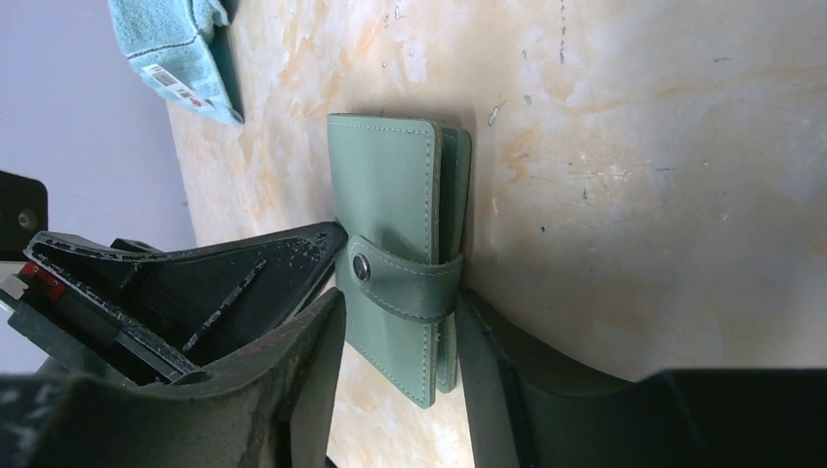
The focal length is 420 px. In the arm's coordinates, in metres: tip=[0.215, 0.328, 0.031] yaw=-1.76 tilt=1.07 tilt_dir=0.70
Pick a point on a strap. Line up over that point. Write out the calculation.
Strap: at (409, 287)
Where the gripper would land: (402, 294)
Error right in the image ≈ 0.008 m
Error up in the image ≈ 0.007 m
Image right, in the arm's axes = (cos(yaw), sin(yaw)) = (cos(-1.76), sin(-1.76)) = (-0.188, -0.982)
Image up, in the arm's axes = (-sin(yaw), cos(yaw)) = (0.982, -0.188)
Move = error right × image right + error up × image up = 0.008 × (-0.188, -0.982) + 0.007 × (0.982, -0.188) = (0.005, -0.009) m
New position = tip + move = (0.215, 0.328) + (0.005, -0.009) = (0.220, 0.319) m
Length of the move = √(0.005² + (-0.009)²) = 0.010 m
Lined up before the move (within 0.02 m)? 0.010 < 0.02, so yes
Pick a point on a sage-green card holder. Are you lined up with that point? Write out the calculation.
Sage-green card holder: at (400, 158)
Where the gripper would land: (402, 294)
Error right in the image ≈ -0.003 m
Error up in the image ≈ 0.047 m
Image right, in the arm's axes = (cos(yaw), sin(yaw)) = (cos(-1.76), sin(-1.76)) = (-0.188, -0.982)
Image up, in the arm's axes = (-sin(yaw), cos(yaw)) = (0.982, -0.188)
Move = error right × image right + error up × image up = -0.003 × (-0.188, -0.982) + 0.047 × (0.982, -0.188) = (0.047, -0.006) m
New position = tip + move = (0.215, 0.328) + (0.047, -0.006) = (0.262, 0.322) m
Length of the move = √(0.047² + (-0.006)²) = 0.047 m
Lined up (within 0.02 m)? 0.047 ≥ 0.02, so no
